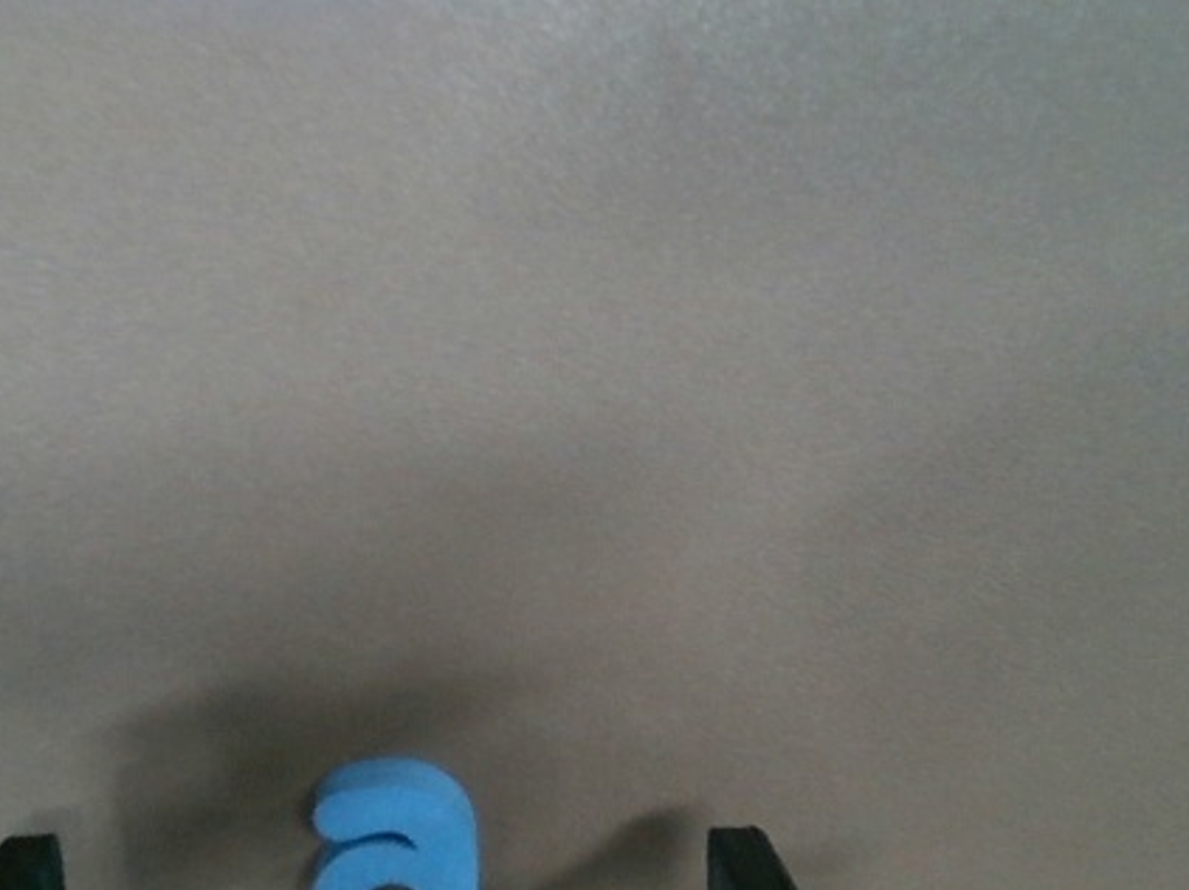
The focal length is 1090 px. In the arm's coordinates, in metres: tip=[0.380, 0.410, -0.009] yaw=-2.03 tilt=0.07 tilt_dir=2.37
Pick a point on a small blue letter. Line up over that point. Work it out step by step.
Small blue letter: at (401, 826)
Going straight down, the gripper lands at: (388, 846)
Offset right in the image: about 0.003 m
Offset up in the image: about 0.009 m
Image right, in the arm's axes = (cos(yaw), sin(yaw)) = (cos(-2.03), sin(-2.03)) = (-0.443, -0.896)
Image up, in the arm's axes = (-sin(yaw), cos(yaw)) = (0.896, -0.443)
Move = offset right * image right + offset up * image up = 0.003 * (-0.443, -0.896) + 0.009 * (0.896, -0.443) = (0.007, -0.007) m
Target = tip + move = (0.380, 0.410) + (0.007, -0.007) = (0.387, 0.403) m
Length of the move = sqrt(0.007^2 + (-0.007)^2) = 0.010 m
Lined up to begin with (within 0.02 m)? 0.010 < 0.02, so yes
